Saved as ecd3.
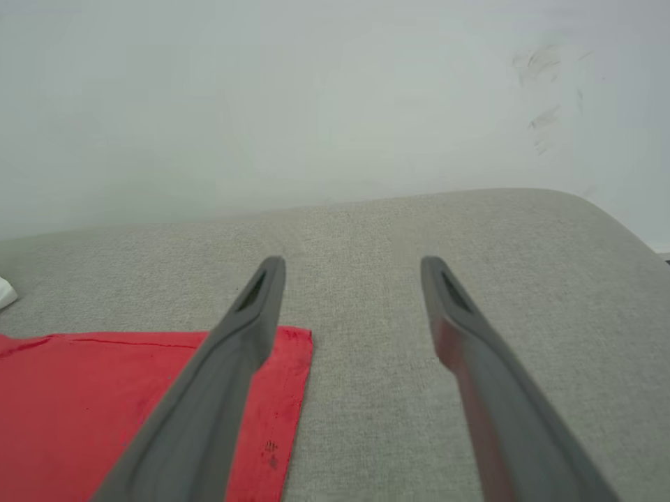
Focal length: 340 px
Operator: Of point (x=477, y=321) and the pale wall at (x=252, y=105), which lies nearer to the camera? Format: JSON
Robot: {"result": "point (x=477, y=321)"}
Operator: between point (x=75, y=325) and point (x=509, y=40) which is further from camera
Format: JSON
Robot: {"result": "point (x=509, y=40)"}
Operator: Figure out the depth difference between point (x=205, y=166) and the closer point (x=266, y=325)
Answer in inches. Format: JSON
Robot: {"result_in": 19.2}
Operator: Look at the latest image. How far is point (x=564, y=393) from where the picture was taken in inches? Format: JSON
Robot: {"result_in": 7.8}
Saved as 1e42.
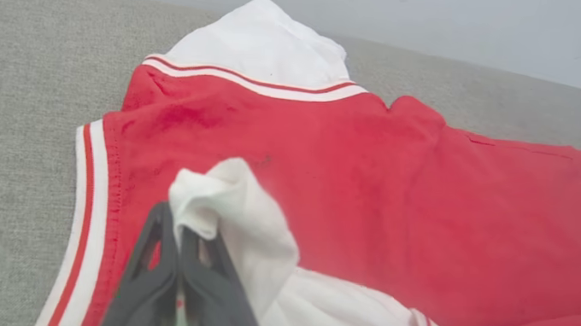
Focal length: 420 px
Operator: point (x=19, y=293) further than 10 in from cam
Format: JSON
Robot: {"result": false}
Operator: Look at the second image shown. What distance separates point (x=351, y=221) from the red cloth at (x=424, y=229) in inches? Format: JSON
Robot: {"result_in": 2.0}
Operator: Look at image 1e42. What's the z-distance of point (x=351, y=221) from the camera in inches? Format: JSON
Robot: {"result_in": 9.8}
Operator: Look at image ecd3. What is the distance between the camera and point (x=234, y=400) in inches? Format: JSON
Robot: {"result_in": 2.8}
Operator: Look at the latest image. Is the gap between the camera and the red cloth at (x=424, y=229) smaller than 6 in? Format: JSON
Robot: {"result": false}
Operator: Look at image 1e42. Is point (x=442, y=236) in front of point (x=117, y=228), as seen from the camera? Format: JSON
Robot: {"result": false}
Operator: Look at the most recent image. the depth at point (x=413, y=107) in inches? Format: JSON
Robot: {"result_in": 13.0}
